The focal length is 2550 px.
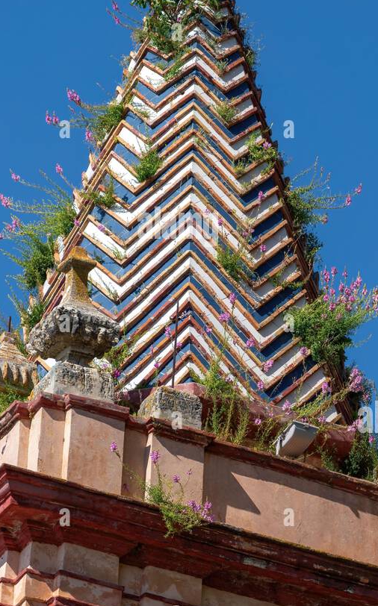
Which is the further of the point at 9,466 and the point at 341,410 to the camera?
the point at 341,410

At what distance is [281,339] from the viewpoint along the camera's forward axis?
940 inches

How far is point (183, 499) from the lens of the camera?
20.4 m

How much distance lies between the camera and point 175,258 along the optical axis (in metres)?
24.1

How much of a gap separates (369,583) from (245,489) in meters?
1.29

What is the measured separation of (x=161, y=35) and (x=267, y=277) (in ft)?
12.7

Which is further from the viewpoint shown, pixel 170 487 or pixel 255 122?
pixel 255 122

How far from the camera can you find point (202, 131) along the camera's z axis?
25945 millimetres

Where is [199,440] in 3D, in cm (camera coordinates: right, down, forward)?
(8, 113, 2090)

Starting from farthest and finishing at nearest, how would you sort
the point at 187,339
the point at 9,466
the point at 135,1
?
the point at 135,1
the point at 187,339
the point at 9,466

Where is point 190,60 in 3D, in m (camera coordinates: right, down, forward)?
(0.01, -2.58, 27.01)

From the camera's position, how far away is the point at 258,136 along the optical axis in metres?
26.2

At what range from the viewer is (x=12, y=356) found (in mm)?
22176

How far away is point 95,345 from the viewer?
21.0 m

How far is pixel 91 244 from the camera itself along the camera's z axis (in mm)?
24771

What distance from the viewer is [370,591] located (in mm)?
20750

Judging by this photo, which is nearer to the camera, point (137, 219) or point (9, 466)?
point (9, 466)

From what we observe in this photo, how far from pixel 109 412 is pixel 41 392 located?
57 centimetres

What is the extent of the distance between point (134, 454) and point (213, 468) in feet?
2.41

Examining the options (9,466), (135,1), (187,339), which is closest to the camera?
(9,466)

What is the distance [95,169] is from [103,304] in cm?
272

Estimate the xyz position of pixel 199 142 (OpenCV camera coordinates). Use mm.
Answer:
(110, -1628, 25759)

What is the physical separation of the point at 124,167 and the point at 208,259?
1911 millimetres
